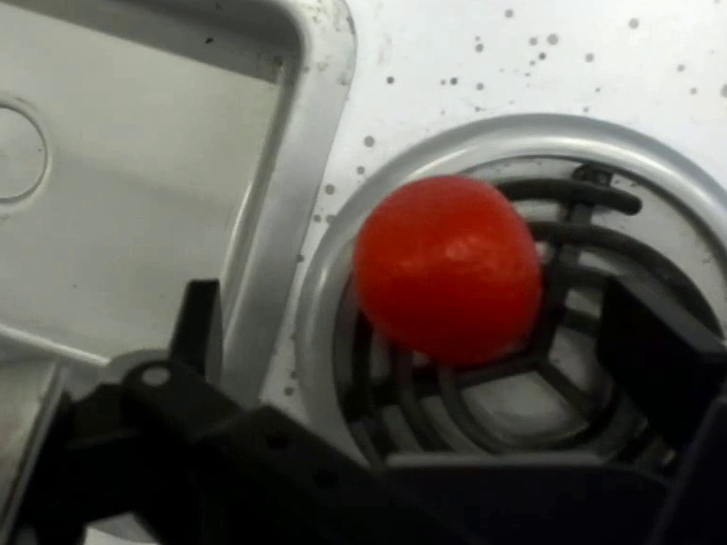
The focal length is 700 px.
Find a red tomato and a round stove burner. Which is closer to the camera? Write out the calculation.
Red tomato: pixel (446, 255), depth ≈ 16.8 cm
Round stove burner: pixel (625, 210), depth ≈ 19.1 cm
Depths: 16.8 < 19.1
Closer to the camera: red tomato
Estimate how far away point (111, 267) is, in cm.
29.1
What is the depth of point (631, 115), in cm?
20.4
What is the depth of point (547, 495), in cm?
9.0
